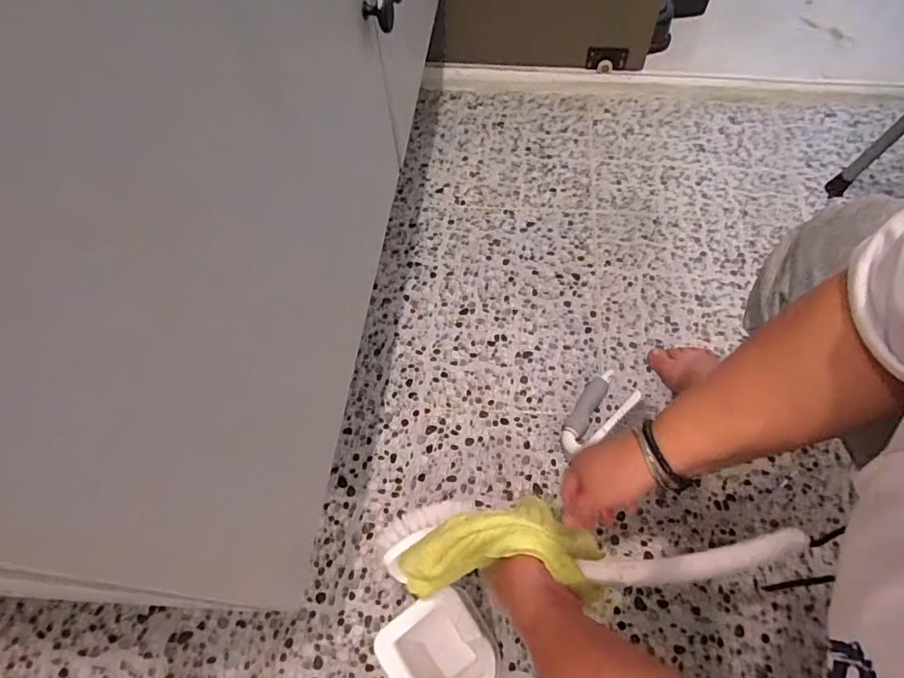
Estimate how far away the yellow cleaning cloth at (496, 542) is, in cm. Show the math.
Endpoints: (399, 558), (601, 557)
Actual span ≈ 18.2 cm
Apparent span = √((601 - 399)² + (558 - 557)²) = 202 px
Focal length ≈ 510 px
Distance = focal length · actual span / apparent span = 510 · 18.2 / 202 = 46.0 cm
